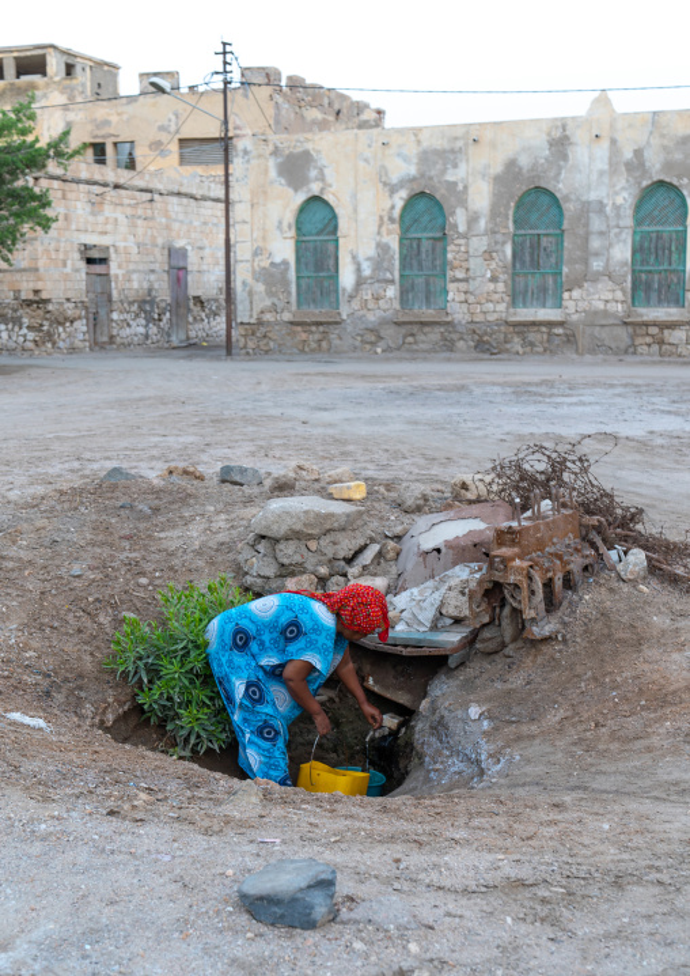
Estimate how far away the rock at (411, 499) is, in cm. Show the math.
Edge pixels: (398, 499), (429, 499)
Real size ≈ 20.0 cm
Size in the image = 429 - 398 = 31 px
Focal length ≈ 970 px
Depth = focal length · real size / size in the image = 970 · 20.0 / 31 = 625.8 cm
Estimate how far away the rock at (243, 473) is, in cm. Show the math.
Edge pixels: (219, 472), (262, 478)
Real size ≈ 31.2 cm
Size in the image = √((262 - 219)² + (478 - 472)²) = 43 px
Depth = focal length · real size / size in the image = 970 · 31.2 / 43 = 703.8 cm
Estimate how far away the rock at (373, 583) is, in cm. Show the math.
Edge pixels: (354, 580), (386, 593)
Real size ≈ 19.9 cm
Size in the image = √((386 - 354)² + (593 - 580)²) = 35 px
Depth = focal length · real size / size in the image = 970 · 19.9 / 35 = 551.5 cm
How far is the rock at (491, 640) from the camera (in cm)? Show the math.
Edge pixels: (474, 646), (505, 646)
Real size ≈ 14.7 cm
Size in the image = 505 - 474 = 31 px
Depth = focal length · real size / size in the image = 970 · 14.7 / 31 = 460.0 cm
